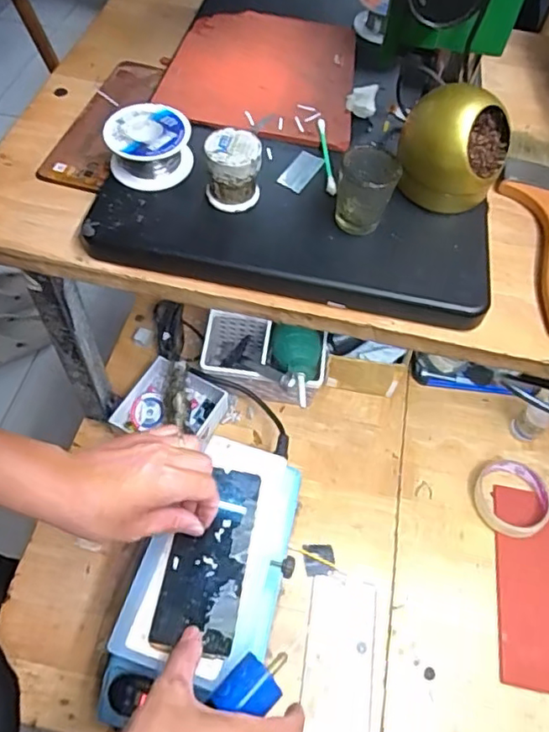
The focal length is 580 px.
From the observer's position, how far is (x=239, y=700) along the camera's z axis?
469 mm

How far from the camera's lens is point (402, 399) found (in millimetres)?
777

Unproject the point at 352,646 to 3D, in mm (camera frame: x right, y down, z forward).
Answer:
(82, 284, 643)

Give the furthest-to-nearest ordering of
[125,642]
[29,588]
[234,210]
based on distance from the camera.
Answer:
1. [29,588]
2. [125,642]
3. [234,210]

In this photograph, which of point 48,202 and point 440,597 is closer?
point 48,202

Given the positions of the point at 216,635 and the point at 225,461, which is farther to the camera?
the point at 225,461

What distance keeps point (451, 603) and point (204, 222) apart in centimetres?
51.6

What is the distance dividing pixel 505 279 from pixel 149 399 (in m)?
0.480

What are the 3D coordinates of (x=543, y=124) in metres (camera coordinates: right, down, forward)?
(0.230, -0.206, 0.459)

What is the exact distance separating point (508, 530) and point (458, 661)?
0.145 metres

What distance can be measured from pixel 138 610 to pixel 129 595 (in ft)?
0.049

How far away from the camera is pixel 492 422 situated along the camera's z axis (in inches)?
30.17

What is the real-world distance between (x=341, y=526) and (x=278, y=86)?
0.493m

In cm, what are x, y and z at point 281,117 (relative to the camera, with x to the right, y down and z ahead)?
(0.5, -18.5, 40.4)

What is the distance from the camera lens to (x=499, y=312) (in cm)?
36.4

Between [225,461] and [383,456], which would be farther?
[383,456]

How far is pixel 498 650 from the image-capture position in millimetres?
643

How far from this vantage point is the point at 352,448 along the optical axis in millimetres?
750

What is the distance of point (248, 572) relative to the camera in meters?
0.544

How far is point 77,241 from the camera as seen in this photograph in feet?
1.223

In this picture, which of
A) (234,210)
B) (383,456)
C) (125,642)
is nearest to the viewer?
(234,210)

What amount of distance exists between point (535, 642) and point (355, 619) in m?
0.188

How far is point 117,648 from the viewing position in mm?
510
